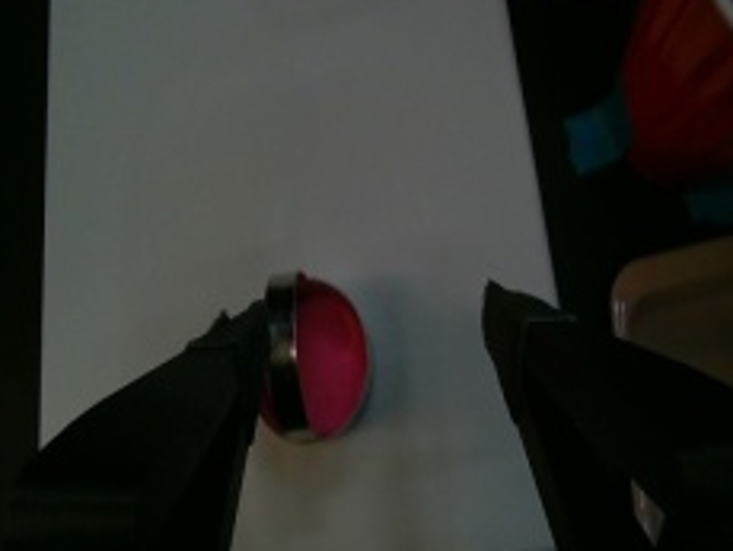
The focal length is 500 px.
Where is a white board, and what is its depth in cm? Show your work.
Position in the image: (266, 81)
Endpoints: (46, 224), (543, 224)
Size in the image = 543 − 46 = 497 px
Real size ≈ 27.7 cm
Depth = focal length × real size / size in the image = 500 × 27.7 / 497 = 27.9 cm
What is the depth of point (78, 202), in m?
0.290
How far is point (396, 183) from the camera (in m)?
0.261
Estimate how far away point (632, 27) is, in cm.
25.6
